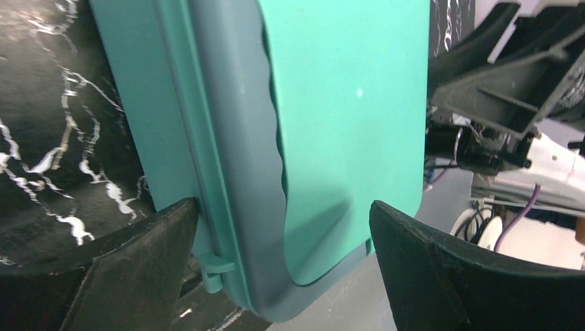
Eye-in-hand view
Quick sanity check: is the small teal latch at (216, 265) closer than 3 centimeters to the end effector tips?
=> No
